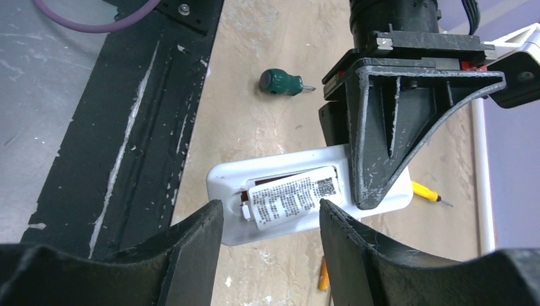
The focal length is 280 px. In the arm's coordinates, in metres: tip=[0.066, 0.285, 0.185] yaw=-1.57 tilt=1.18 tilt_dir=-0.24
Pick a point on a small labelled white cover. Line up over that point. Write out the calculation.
Small labelled white cover: pixel (284, 199)
Spot straight below the gripper: (267, 206)
Error right in the picture ≈ 0.009 m
Error up in the picture ≈ 0.005 m
Picture right, in the arm's axes = (cos(yaw), sin(yaw)) = (cos(-1.57), sin(-1.57)) = (0.001, -1.000)
Picture up, in the arm's axes = (-sin(yaw), cos(yaw)) = (1.000, 0.001)
Move = error right × picture right + error up × picture up = 0.009 × (0.001, -1.000) + 0.005 × (1.000, 0.001) = (0.005, -0.009) m
Goal = tip + move = (0.066, 0.285) + (0.005, -0.009) = (0.071, 0.276) m
Distance to move = √(0.005² + (-0.009)²) = 0.010 m
Lined up to begin with (within 0.02 m)? 0.010 < 0.02, so yes
